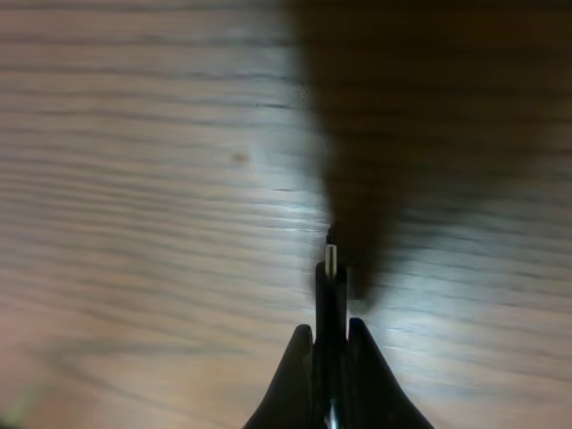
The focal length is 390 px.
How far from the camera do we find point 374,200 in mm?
74

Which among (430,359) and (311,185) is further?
(430,359)

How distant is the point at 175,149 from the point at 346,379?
0.057m

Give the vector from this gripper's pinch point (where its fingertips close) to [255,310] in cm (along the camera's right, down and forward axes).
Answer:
(-1.6, -0.7, 1.5)

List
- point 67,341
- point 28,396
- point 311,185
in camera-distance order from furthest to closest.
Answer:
1. point 28,396
2. point 67,341
3. point 311,185

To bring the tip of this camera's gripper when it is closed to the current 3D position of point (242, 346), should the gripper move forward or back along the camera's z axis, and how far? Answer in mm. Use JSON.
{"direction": "forward", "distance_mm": 30}

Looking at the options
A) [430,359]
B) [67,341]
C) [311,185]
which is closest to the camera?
[311,185]

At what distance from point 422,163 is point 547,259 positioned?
0.107 feet

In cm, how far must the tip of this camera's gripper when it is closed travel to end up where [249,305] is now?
2.4

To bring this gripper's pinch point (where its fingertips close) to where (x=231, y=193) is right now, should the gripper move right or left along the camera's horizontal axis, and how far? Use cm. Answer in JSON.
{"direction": "left", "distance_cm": 1.9}

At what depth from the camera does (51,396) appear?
0.212 meters

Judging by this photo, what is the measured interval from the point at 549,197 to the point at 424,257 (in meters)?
0.026

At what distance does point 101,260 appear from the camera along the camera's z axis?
0.113 metres

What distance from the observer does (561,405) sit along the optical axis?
10.2 centimetres

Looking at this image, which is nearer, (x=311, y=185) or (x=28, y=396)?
(x=311, y=185)

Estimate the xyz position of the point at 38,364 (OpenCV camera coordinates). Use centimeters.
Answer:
(-11.1, 6.7, 18.3)

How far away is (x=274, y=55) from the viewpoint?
0.061 metres

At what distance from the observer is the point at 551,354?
88 millimetres

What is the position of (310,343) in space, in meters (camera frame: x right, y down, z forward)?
(0.006, 0.028, 0.084)

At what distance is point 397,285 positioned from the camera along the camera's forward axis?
8.7 centimetres

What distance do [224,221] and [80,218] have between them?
4.1cm

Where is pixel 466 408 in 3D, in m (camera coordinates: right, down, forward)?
(0.056, 0.060, 0.115)

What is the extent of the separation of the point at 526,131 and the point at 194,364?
12.9 centimetres

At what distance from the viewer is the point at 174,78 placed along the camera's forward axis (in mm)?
68

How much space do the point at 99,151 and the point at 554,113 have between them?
0.085 m

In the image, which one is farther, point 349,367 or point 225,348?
point 225,348

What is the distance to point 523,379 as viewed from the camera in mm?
98
